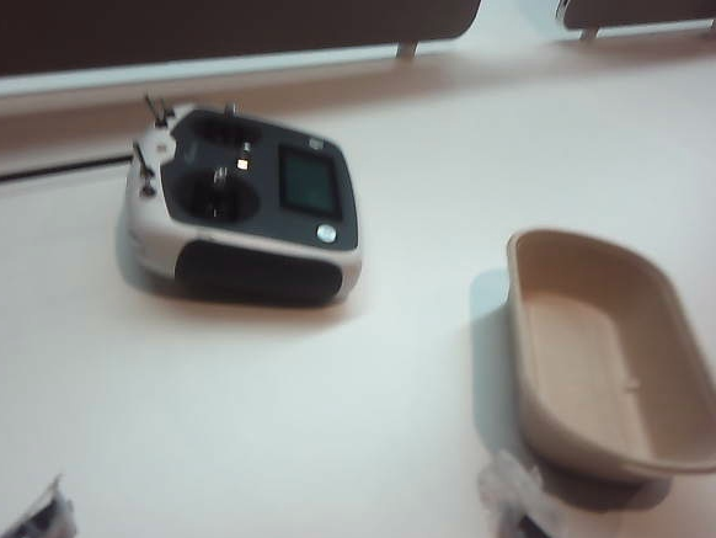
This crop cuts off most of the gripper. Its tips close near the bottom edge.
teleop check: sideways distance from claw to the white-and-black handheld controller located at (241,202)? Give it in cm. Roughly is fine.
Left: 5 centimetres.

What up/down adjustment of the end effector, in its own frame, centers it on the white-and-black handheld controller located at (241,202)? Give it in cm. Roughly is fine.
Down: 4 centimetres.

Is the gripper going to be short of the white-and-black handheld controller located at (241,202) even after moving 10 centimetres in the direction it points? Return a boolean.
True

